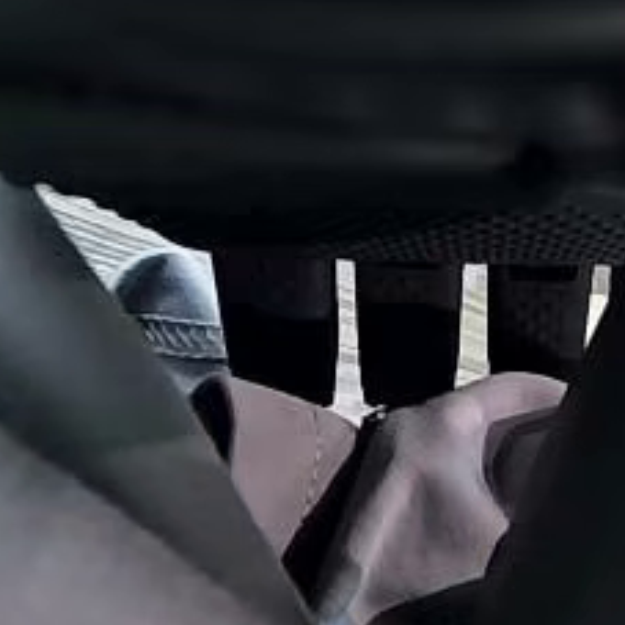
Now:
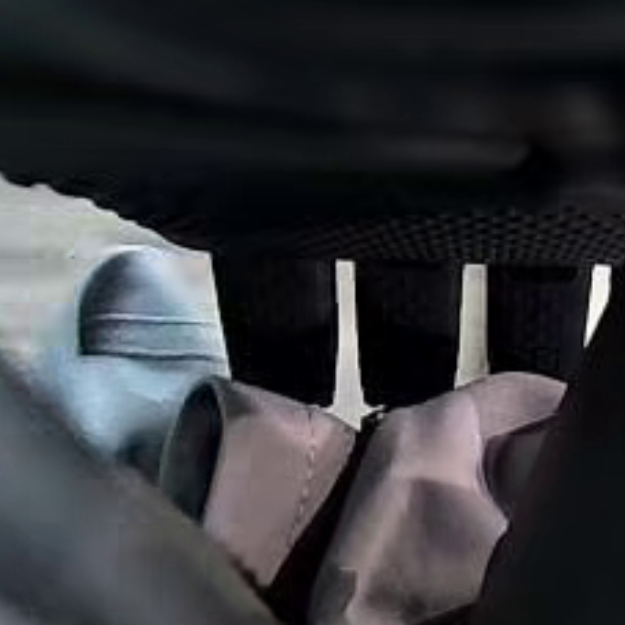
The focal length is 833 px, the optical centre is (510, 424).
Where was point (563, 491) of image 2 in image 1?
on the gripper
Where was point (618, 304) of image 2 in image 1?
on the gripper
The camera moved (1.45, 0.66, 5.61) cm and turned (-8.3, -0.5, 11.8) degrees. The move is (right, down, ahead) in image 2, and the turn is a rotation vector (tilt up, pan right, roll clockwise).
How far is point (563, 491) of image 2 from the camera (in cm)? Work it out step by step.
Match in image 1: it moves with the camera, so can't triangulate
Depth by eye ≈ 7.3 cm
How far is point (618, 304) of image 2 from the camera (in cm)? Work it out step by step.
Match in image 1: it moves with the camera, so can't triangulate
Depth by eye ≈ 6.8 cm
